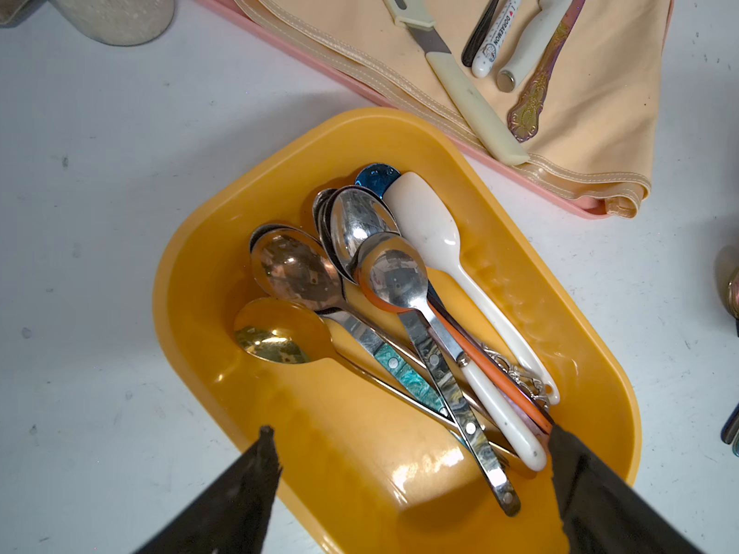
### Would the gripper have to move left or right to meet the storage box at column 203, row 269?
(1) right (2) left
(2)

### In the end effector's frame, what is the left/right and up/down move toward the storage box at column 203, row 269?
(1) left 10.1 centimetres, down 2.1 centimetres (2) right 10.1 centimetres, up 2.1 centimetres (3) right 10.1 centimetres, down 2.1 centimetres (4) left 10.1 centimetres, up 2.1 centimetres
(4)

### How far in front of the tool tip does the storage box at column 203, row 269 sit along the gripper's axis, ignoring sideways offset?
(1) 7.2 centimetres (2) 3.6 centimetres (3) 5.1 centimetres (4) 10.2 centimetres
(1)

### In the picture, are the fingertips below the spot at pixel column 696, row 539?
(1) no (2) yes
(1)

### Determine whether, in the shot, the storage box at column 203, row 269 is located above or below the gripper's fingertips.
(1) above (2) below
(1)

